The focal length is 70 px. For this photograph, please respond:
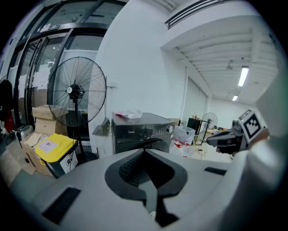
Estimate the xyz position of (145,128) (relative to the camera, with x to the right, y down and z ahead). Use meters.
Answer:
(0.013, 0.093, 0.495)

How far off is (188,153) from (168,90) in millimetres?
1552

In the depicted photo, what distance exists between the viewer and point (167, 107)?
5.512ft

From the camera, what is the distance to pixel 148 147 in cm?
50.9

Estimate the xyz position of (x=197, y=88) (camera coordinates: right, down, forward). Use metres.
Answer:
(2.768, -1.369, 2.816)

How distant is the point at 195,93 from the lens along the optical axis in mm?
2743

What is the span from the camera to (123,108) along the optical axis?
1.155 meters

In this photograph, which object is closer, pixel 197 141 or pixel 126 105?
pixel 126 105

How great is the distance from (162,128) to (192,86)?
3.124 meters

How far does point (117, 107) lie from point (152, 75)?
0.933m

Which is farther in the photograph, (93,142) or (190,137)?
(190,137)

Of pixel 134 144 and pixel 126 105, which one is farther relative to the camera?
pixel 126 105

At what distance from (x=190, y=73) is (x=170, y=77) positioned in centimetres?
140.9

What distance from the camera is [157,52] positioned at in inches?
47.61

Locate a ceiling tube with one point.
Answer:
[243,75]

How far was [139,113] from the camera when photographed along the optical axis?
26.63 inches

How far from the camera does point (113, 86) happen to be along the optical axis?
0.994 m

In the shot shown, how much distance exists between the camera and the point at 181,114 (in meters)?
2.050
